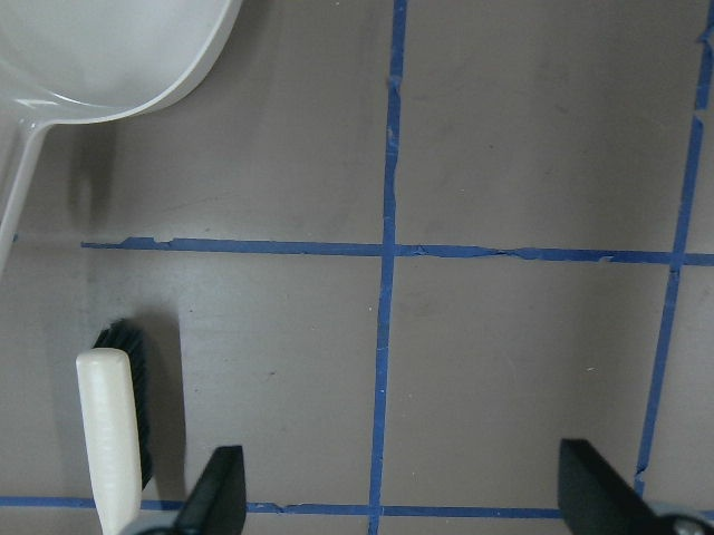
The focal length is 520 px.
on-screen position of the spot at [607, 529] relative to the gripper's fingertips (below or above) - below
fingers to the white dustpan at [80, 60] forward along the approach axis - 25.3cm
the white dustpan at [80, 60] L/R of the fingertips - left
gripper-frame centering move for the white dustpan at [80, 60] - left: 22.4cm, then up: 18.8cm
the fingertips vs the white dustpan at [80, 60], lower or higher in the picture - lower
